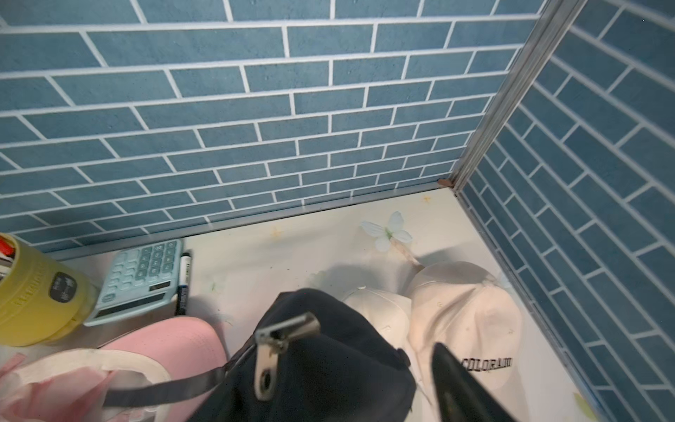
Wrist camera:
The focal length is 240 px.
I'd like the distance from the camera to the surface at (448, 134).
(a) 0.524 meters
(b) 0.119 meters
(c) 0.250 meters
(a) 0.524 meters
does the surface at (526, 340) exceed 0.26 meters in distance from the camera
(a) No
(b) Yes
(b) Yes
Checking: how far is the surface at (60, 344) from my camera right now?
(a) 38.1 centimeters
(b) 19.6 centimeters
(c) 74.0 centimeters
(a) 38.1 centimeters
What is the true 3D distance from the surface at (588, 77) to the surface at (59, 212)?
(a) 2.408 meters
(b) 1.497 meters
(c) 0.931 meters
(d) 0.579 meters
(c) 0.931 meters
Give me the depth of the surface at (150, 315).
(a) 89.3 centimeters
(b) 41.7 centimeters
(b) 41.7 centimeters
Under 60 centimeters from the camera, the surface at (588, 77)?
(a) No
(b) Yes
(b) Yes
